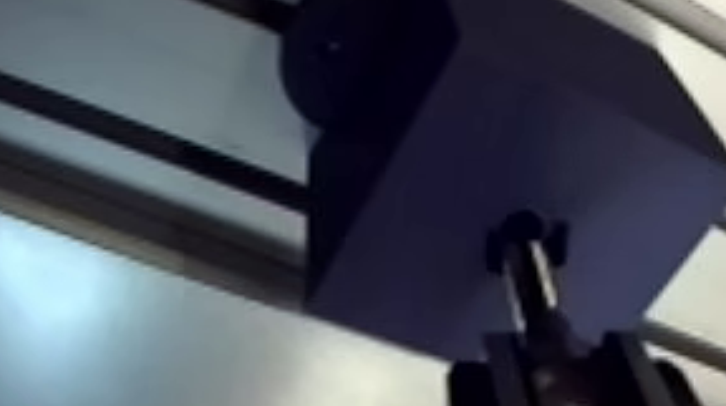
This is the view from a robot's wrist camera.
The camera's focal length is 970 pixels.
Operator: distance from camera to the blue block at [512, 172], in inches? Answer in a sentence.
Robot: Along the camera's viewing axis, the blue block at [512, 172] is 7.9 inches out.
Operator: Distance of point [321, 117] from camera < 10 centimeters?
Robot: no
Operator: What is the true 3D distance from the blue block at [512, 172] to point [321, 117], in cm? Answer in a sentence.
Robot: distance from the blue block at [512, 172] to point [321, 117] is roughly 7.2 centimeters
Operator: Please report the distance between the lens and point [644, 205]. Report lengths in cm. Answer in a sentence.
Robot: From the viewpoint of this photo, point [644, 205] is 20.7 centimeters away.
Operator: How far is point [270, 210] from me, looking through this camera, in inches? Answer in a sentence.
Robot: Seen from the camera, point [270, 210] lies at a depth of 11.4 inches.
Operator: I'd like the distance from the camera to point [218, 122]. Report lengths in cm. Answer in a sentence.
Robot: Seen from the camera, point [218, 122] lies at a depth of 27.1 centimeters.
